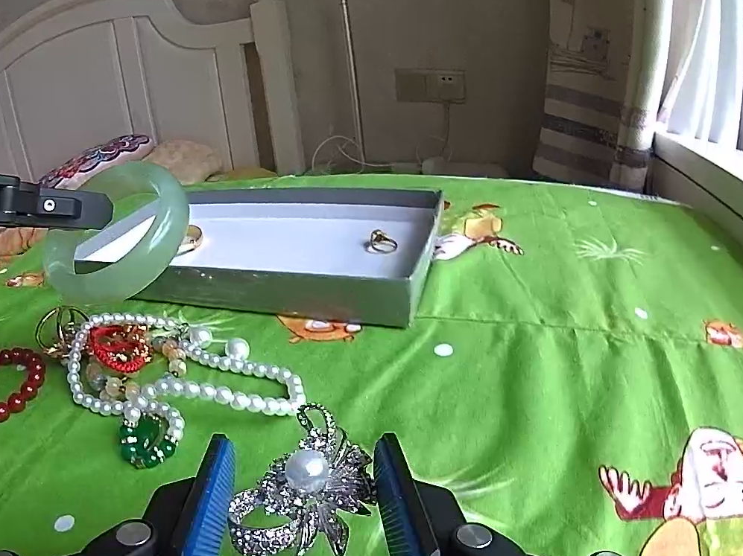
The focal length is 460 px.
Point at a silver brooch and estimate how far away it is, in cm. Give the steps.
Pixel: (323, 477)
Endpoints: (267, 469), (348, 529)
Size in pixels = sqrt((348 - 267)**2 + (529 - 469)**2) = 101 px
Real size ~ 2.7 cm
Depth = focal length * real size / size in pixels = 460 * 2.7 / 101 = 12.3 cm
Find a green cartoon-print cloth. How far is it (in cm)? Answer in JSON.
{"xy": [592, 356], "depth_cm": 21.7}
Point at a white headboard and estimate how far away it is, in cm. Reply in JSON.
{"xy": [104, 61], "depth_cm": 112.5}
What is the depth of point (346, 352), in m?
0.252
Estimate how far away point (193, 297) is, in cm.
30.6
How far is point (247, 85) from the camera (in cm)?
108.8
